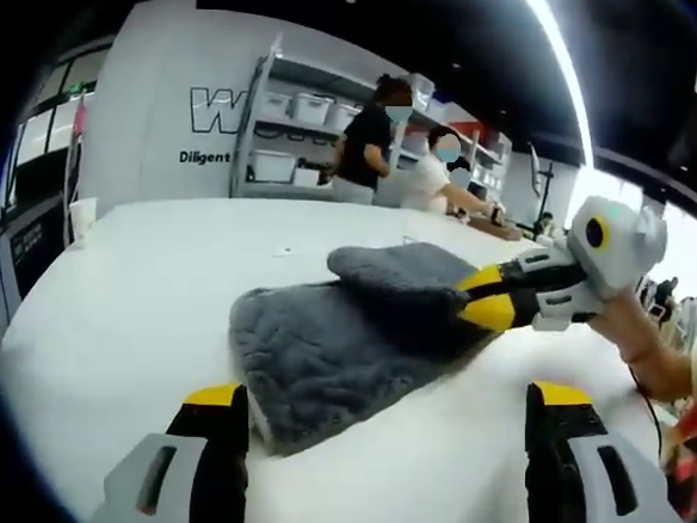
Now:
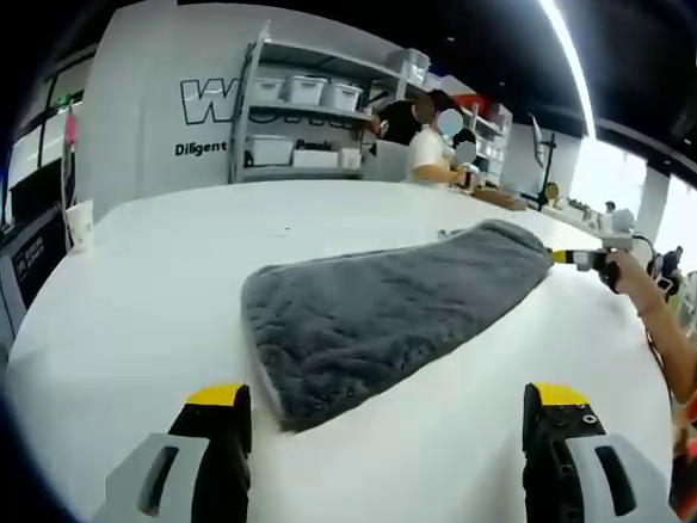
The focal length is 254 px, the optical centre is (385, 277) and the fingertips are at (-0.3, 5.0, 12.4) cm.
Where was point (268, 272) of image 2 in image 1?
[258, 295]
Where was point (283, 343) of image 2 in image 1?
[270, 370]
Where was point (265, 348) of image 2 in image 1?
[253, 374]
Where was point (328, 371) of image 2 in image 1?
[313, 399]
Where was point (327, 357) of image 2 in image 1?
[312, 385]
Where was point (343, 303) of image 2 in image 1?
[329, 331]
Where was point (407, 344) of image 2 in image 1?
[391, 374]
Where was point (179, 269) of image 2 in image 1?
[173, 282]
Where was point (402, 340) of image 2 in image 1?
[386, 370]
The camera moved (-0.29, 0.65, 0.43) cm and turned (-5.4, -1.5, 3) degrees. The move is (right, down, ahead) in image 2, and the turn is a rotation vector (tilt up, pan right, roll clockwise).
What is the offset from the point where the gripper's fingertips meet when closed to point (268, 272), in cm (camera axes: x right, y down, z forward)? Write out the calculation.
Same point in image 1: (258, 295)
Lens distortion: small
Corrected for the turn = (258, 295) rotated by (5.4, 1.5, -3) degrees = (267, 277)
Shift in y = 277 - 272 = 5 px, too small to triangulate
Depth by eye ≈ 23.2 cm
Right of the camera ≈ -11.6 cm
Down from the camera ≈ -0.5 cm
Offset = (right, down, depth) - fingertips = (-11.6, -0.5, 23.2) - (-0.3, 5.0, 12.4) = (-11.3, -5.5, 10.8) cm
Between the fingers? no
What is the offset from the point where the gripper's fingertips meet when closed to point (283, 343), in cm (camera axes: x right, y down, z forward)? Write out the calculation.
Same point in image 1: (270, 370)
Lens distortion: too large to triangulate
Depth by eye ≈ 15.1 cm
Right of the camera ≈ -6.6 cm
Down from the camera ≈ 4.3 cm
Offset = (right, down, depth) - fingertips = (-6.6, 4.3, 15.1) - (-0.3, 5.0, 12.4) = (-6.3, -0.7, 2.7) cm
Between the fingers? no
